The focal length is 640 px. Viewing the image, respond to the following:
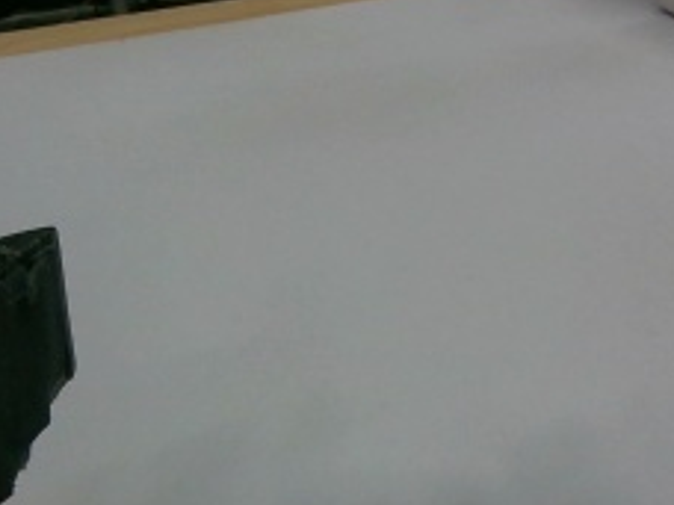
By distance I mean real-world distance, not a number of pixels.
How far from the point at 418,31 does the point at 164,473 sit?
0.35 m

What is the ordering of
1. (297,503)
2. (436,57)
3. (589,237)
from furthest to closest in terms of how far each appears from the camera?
1. (436,57)
2. (589,237)
3. (297,503)

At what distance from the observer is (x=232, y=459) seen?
189 mm

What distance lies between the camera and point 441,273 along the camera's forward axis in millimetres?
252

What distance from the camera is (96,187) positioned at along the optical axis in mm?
289

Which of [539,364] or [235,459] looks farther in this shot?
[539,364]

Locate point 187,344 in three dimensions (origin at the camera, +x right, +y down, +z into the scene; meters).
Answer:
(-0.051, 0.031, 0.222)

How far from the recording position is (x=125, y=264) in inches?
9.87

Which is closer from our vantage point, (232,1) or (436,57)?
(436,57)

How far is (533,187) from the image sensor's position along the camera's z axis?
0.30m

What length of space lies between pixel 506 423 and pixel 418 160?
14.8 centimetres

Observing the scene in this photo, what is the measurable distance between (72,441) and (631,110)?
1.063ft

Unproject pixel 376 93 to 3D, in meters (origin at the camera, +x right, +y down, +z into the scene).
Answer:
(0.023, -0.091, 0.365)

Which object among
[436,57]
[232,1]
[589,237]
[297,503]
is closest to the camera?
[297,503]

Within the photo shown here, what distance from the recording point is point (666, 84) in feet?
1.26

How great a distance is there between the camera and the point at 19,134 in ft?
1.06

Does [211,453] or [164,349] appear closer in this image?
[211,453]

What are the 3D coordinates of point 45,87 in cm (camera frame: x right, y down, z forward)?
(-16.7, -9.5, 36.2)

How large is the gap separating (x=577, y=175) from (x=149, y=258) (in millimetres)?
200

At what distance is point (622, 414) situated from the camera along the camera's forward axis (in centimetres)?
20.5

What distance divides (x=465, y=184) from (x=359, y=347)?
0.11 metres

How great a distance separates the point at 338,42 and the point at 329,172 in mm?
154

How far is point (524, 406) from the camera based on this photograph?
20.6 cm
